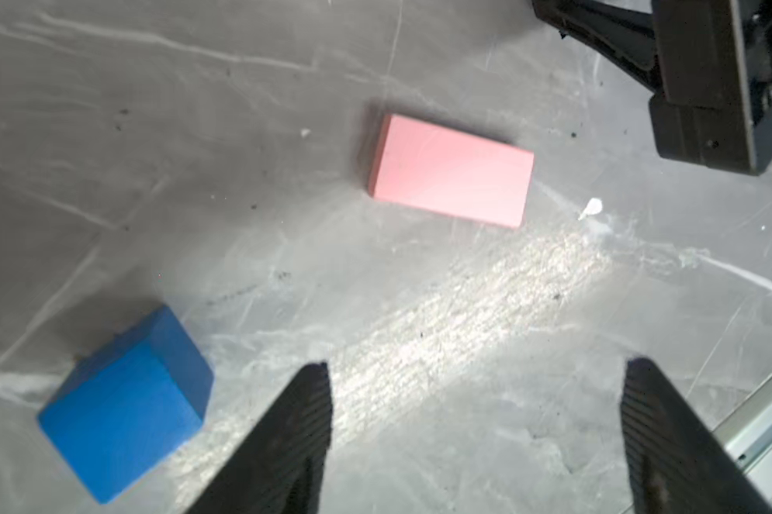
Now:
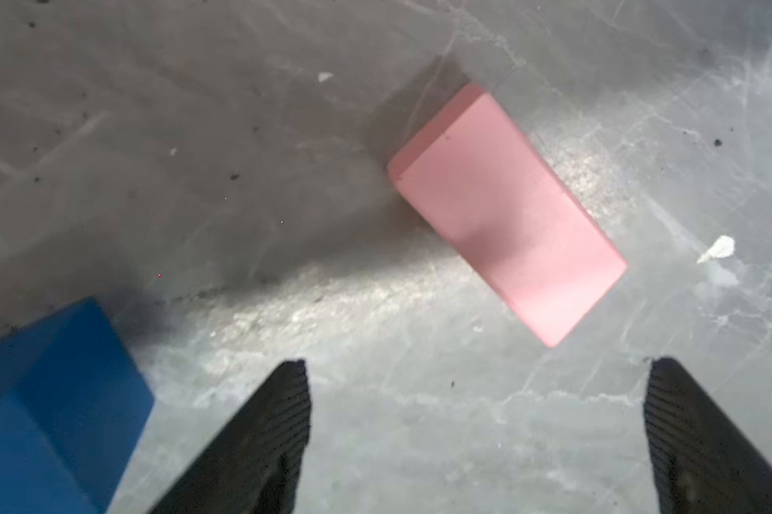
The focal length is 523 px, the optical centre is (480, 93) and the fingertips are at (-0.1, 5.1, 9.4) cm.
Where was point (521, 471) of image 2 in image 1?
[482, 396]
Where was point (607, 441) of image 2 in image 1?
[542, 364]
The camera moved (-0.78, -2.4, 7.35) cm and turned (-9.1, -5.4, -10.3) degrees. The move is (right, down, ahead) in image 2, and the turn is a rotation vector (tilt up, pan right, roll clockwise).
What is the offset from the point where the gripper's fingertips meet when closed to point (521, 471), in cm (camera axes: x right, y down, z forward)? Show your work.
In image 1: (482, 396)
Lens distortion: small
Without the rotation = (482, 396) rotated by (9.1, 5.4, 10.3) degrees = (486, 294)
Disparity in y = 294 − 471 = -177 px
Pixels from centre = 294 − 93 = 201 px
Depth = (focal length × move down − pixels from centre × move ahead) ÷ disparity = (523 × (-2.4) − 201 × 7.35) ÷ (-177) = (-1255.2 − 1477.35) ÷ (-177) = -2732.55 ÷ (-177) = 15.4 cm
Right of the camera ≈ 1.3 cm
Down from the camera ≈ 10.4 cm
Offset = (right, down, depth) − fingertips = (1.3, 10.4, 15.4) − (-0.1, 5.1, 9.4) = (1.4, 5.3, 6.0) cm
Would the fingertips close on that exact spot? no
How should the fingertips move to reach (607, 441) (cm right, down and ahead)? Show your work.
In image 1: (542, 364)
Lens distortion: small
Without the rotation = (542, 364) rotated by (9.1, 5.4, 10.3) degrees = (547, 279)
Disparity in y = 279 − 441 = -162 px
Pixels from centre = 279 − 93 = 186 px
Depth = (focal length × move down − pixels from centre × move ahead) ÷ disparity = (523 × (-2.4) − 186 × 7.35) ÷ (-162) = (-1255.2 − 1367.1) ÷ (-162) = -2622.3 ÷ (-162) = 16.2 cm
Right of the camera ≈ 4.0 cm
Down from the camera ≈ 10.1 cm
Offset = (right, down, depth) − fingertips = (4.0, 10.1, 16.2) − (-0.1, 5.1, 9.4) = (4.1, 5.0, 6.8) cm
Would the fingertips close on that exact spot? no
